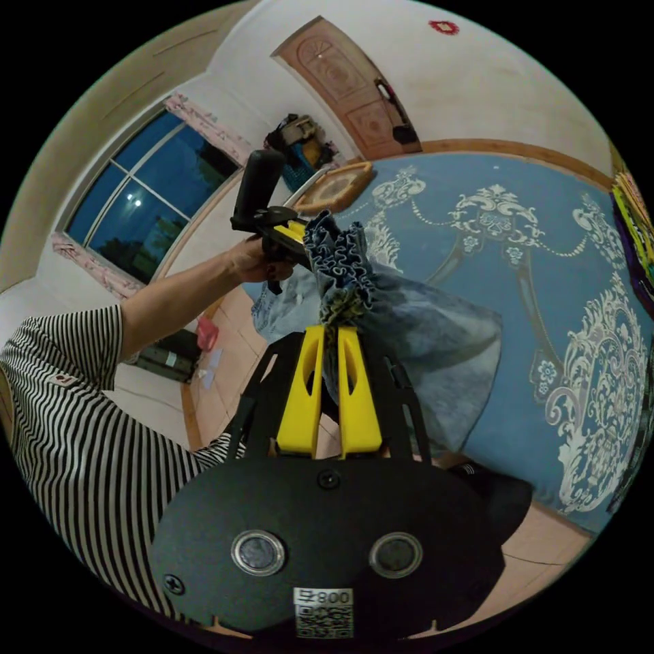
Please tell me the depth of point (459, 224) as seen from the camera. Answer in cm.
approx. 46.7 cm
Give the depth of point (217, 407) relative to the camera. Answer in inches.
approx. 80.8 in
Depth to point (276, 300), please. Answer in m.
approx. 0.706 m
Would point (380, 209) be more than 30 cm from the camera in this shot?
yes
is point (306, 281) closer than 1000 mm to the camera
yes
